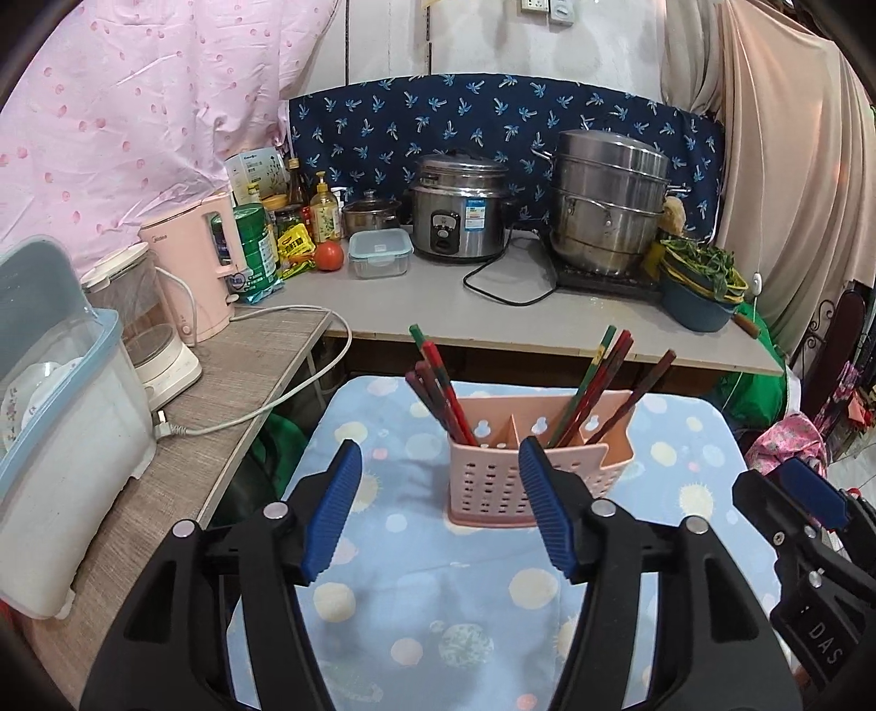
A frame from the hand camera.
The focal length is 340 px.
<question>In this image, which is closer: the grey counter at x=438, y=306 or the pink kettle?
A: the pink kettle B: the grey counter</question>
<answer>A</answer>
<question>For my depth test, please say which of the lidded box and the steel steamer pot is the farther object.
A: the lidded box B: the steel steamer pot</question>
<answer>A</answer>
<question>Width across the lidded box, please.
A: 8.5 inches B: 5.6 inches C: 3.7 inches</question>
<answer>B</answer>
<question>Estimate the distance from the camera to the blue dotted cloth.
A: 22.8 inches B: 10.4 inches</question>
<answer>B</answer>
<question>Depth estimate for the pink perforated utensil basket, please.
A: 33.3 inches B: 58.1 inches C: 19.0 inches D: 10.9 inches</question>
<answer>D</answer>
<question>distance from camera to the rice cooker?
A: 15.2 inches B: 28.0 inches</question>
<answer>B</answer>
